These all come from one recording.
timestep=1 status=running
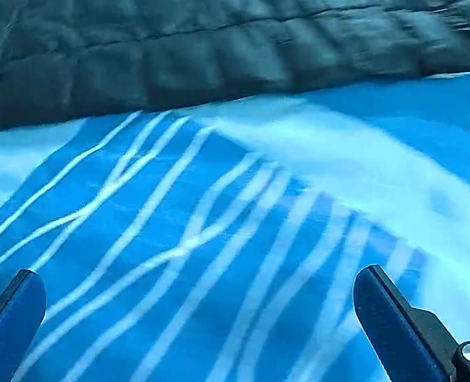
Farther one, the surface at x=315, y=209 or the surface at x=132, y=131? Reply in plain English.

The surface at x=132, y=131 is more distant.

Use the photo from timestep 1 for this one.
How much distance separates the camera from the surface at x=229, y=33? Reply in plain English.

It's roughly 203mm from the lens.

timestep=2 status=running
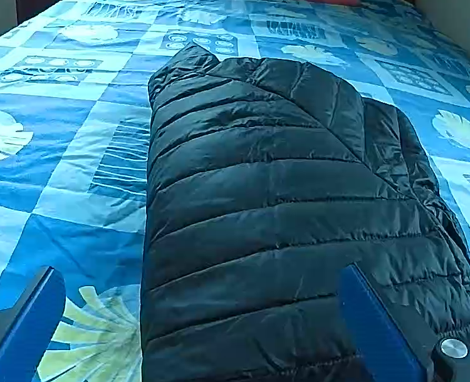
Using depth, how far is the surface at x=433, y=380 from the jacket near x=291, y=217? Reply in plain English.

It's about 164mm.

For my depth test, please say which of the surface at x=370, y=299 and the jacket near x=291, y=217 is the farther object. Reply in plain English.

The jacket near x=291, y=217, I'd say.

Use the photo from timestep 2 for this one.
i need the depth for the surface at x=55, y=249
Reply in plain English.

Around 285mm.

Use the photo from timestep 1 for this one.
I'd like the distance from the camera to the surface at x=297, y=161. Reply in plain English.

It's about 168mm away.

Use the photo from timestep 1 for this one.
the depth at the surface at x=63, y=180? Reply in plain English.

It's about 167mm away.

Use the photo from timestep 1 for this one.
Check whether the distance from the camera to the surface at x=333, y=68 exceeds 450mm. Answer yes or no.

No

